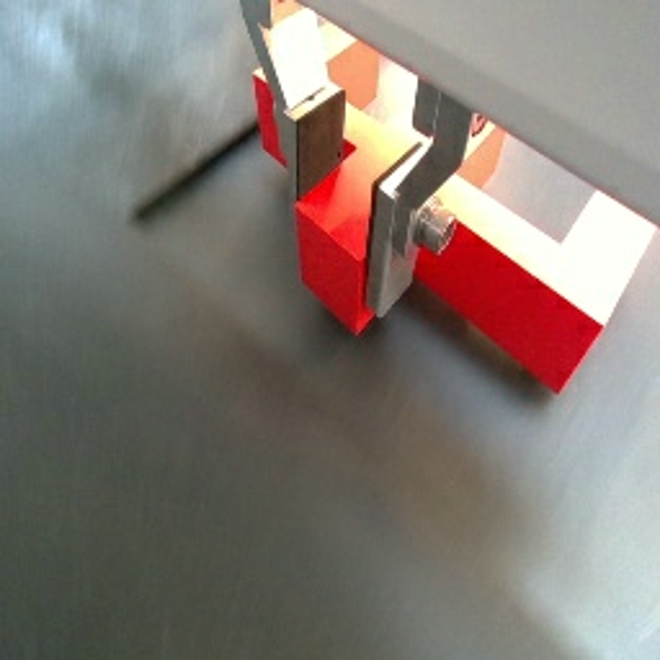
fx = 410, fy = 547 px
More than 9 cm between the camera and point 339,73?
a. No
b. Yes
b
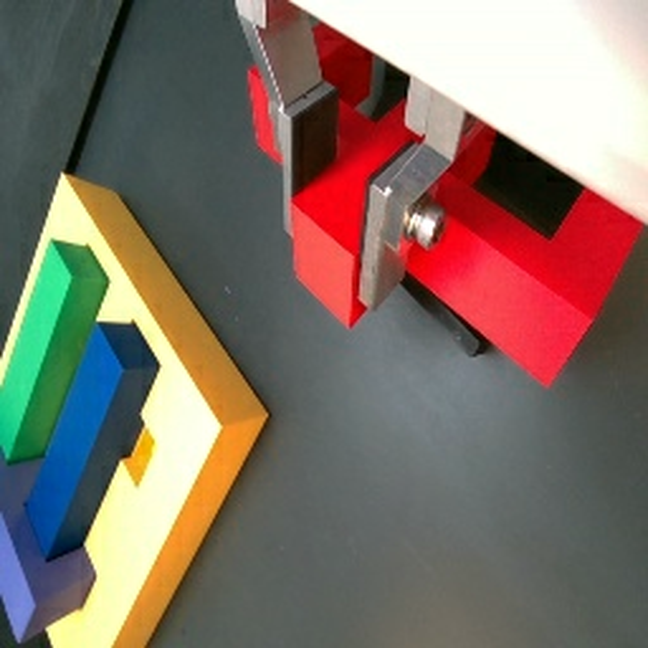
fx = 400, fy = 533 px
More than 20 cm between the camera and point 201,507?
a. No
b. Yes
b
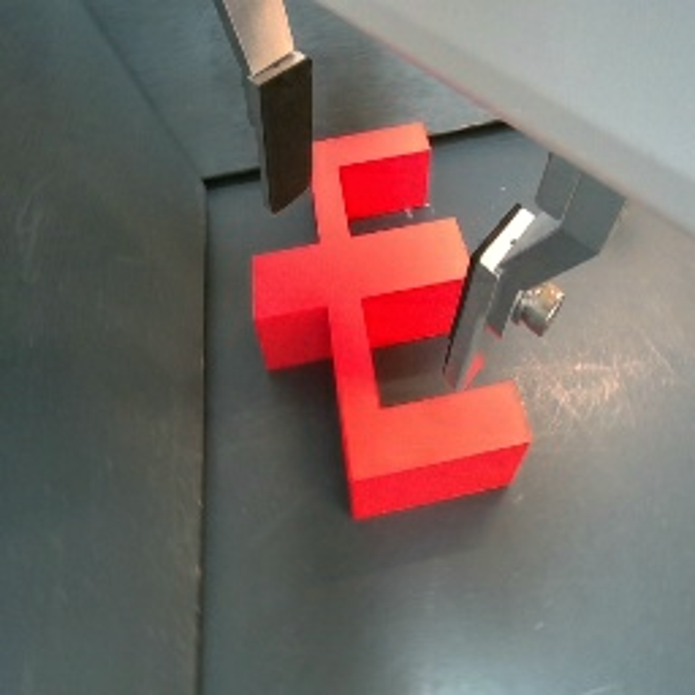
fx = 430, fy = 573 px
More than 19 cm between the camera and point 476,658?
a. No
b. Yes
a
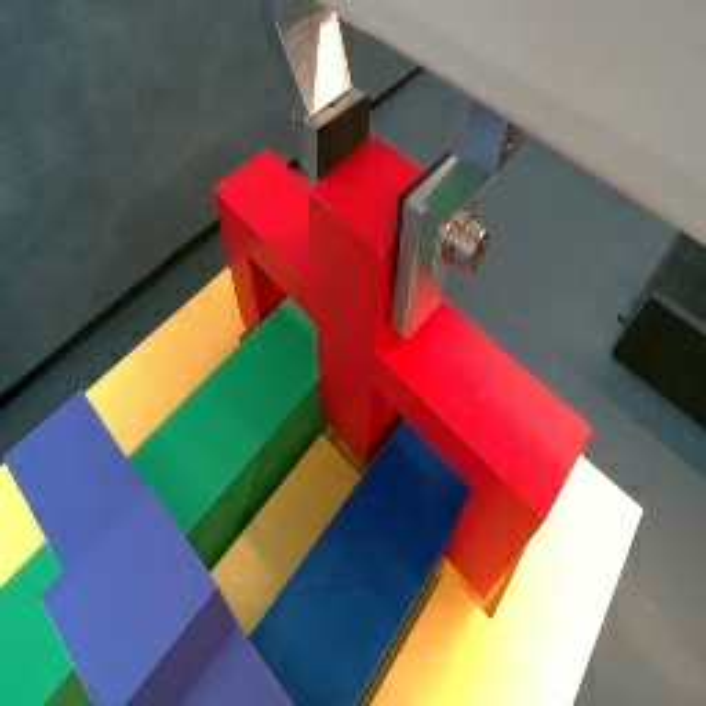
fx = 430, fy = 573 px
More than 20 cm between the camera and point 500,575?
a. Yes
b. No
b
